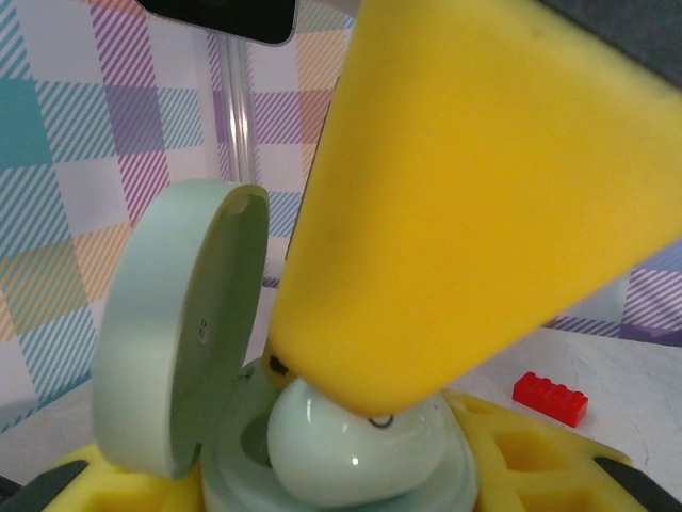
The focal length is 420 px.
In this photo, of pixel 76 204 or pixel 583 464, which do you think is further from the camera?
pixel 76 204

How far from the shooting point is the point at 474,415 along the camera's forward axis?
0.075m

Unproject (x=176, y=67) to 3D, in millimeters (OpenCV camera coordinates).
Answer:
(-242, -289, 634)

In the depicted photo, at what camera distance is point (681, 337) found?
605 mm

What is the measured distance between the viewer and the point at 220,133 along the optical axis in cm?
74.9

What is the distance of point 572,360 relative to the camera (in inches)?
20.49

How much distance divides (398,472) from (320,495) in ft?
0.036

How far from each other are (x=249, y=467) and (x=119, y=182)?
1.936 feet

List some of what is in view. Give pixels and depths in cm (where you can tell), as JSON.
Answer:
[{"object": "pale green charging case", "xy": [176, 341]}, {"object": "whitish earbud", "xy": [353, 447], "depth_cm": 5.3}]

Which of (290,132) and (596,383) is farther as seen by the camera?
(290,132)

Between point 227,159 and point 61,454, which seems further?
point 227,159

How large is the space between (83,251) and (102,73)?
22.5 cm

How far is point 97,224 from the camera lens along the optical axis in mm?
533

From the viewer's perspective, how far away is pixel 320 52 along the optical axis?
2.240ft

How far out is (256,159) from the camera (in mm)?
786

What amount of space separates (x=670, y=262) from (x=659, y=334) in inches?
4.40

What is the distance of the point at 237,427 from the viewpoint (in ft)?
0.216

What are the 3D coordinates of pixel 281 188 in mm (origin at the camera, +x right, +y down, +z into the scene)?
(-100, -130, 787)
